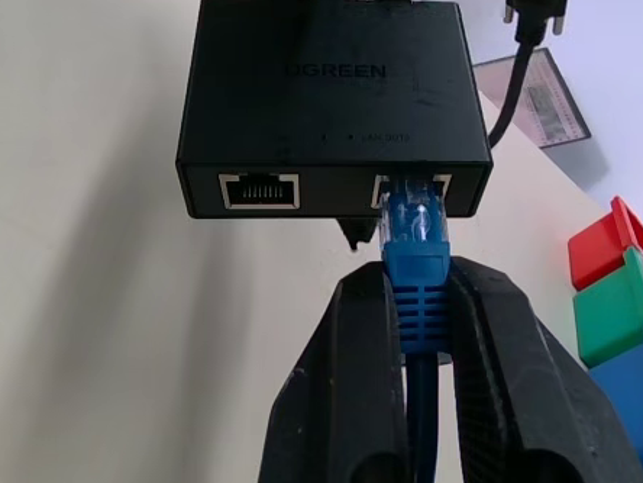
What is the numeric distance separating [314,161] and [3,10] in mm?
225

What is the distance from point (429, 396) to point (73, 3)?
0.289 metres

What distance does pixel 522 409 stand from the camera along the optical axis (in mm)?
61

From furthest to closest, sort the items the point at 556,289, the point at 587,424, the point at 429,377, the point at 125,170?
the point at 556,289 → the point at 125,170 → the point at 429,377 → the point at 587,424

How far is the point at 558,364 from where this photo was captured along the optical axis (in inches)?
2.74

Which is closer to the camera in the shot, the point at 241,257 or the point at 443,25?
the point at 443,25

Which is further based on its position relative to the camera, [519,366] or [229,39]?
[229,39]

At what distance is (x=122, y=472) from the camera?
18.3 centimetres

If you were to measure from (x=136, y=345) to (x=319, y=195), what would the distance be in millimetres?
122

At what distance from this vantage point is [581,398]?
65 millimetres

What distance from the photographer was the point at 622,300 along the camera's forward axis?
489 mm

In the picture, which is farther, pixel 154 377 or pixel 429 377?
pixel 154 377

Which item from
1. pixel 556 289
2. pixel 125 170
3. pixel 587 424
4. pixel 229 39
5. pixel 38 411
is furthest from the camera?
pixel 556 289

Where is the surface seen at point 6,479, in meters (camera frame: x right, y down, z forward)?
(-0.086, 0.065, 0.162)

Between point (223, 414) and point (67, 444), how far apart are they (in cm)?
5.8

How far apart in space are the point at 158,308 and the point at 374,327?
6.57 inches

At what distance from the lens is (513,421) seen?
60 mm

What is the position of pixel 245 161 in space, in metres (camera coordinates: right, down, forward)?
(-0.014, -0.015, 0.109)

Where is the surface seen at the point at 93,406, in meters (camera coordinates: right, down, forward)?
(-0.072, 0.053, 0.188)

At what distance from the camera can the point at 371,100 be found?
12.0 centimetres

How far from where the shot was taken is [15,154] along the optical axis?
0.221 metres

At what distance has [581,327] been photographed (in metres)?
0.515

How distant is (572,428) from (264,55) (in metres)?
0.097
